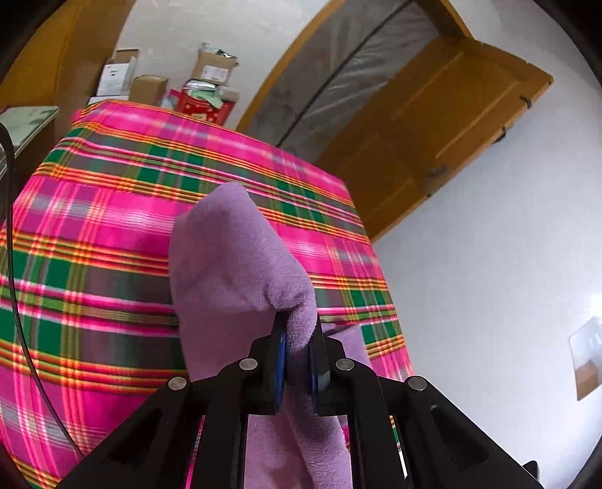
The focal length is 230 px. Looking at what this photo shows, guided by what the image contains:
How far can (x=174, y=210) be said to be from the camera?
308 mm

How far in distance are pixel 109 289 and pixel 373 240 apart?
1265 millimetres

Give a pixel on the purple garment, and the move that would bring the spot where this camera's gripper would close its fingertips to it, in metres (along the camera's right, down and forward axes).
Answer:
(240, 271), offset (-0.033, -0.028, -0.002)

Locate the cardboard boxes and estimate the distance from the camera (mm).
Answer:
[210, 67], 793 mm

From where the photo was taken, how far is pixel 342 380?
74mm

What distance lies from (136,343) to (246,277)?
17.9 cm

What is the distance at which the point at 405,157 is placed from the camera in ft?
3.781

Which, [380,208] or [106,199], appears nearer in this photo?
[106,199]

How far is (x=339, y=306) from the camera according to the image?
0.408m

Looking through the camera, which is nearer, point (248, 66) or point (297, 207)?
point (297, 207)

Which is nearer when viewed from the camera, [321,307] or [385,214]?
[321,307]

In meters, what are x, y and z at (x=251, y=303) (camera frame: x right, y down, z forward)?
(-0.027, 0.025, 0.128)

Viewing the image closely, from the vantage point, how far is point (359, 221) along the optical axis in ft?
2.121

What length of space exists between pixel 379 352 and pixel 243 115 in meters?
1.418

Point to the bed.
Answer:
(94, 233)

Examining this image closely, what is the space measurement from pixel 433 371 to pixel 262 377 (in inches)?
48.05

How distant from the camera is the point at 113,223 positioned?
9.27 inches

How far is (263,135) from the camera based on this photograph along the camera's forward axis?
1.654 meters

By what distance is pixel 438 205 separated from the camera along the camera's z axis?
1.042 m

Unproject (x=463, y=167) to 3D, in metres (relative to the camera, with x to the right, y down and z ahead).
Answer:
(0.797, -0.443, 0.864)
